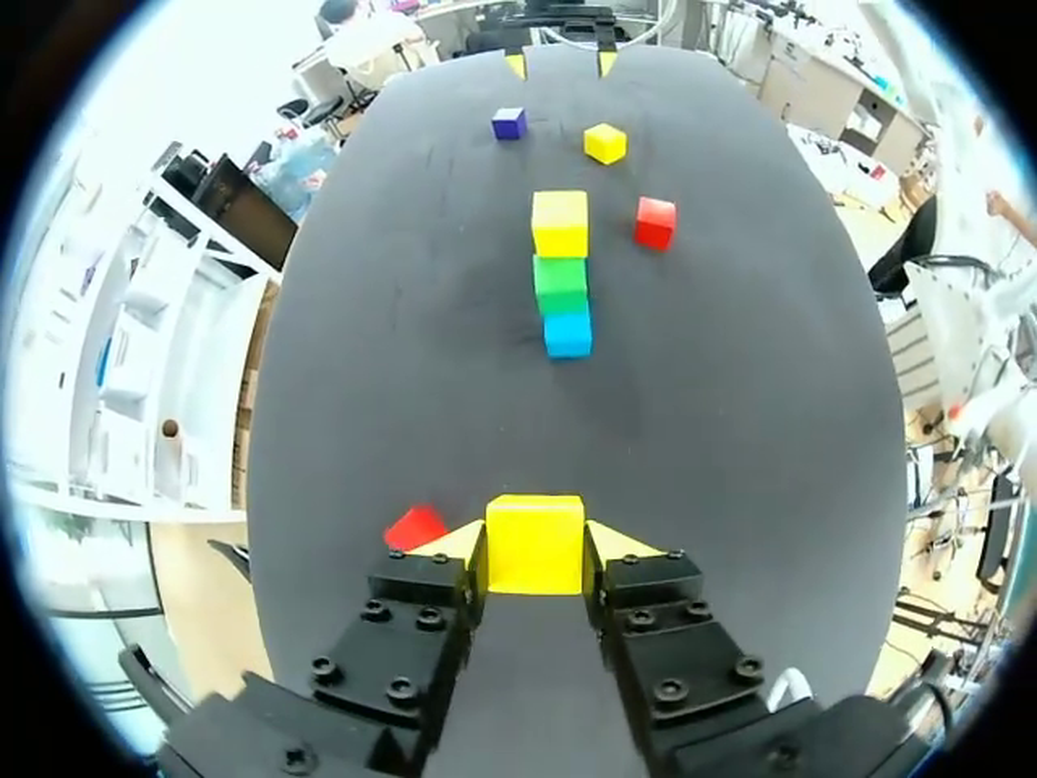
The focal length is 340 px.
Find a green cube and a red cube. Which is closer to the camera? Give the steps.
Green cube: pixel (559, 279), depth ≈ 19.2 cm
Red cube: pixel (657, 214), depth ≈ 23.3 cm
Compare the depths: 19.2 < 23.3
Closer to the camera: green cube
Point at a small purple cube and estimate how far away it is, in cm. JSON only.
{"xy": [509, 120], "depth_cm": 28.8}
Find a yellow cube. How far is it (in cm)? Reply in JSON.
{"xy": [559, 211], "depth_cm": 17.5}
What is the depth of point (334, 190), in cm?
34.4
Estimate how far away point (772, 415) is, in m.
0.21
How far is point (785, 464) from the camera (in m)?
0.20
